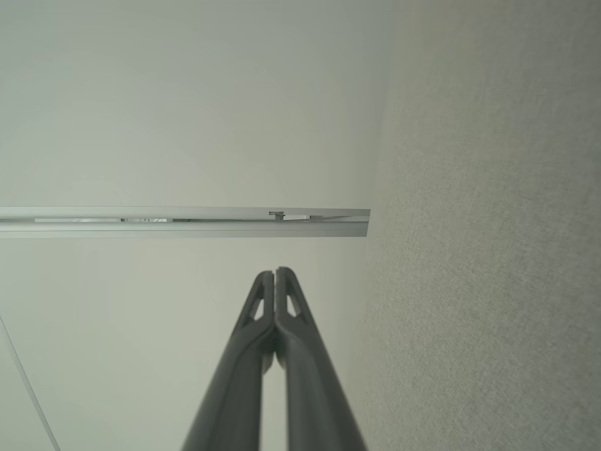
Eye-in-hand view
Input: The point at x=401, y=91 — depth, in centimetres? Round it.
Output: About 34 centimetres from the camera.
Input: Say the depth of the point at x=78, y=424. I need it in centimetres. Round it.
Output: 75 centimetres, roughly.
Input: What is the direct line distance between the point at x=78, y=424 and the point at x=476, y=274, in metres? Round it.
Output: 1.02 metres
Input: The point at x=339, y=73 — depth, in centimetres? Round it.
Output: I'd say 58 centimetres.
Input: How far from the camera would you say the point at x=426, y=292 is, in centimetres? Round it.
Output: Somewhere near 27 centimetres.
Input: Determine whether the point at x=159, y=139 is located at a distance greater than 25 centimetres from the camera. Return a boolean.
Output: true
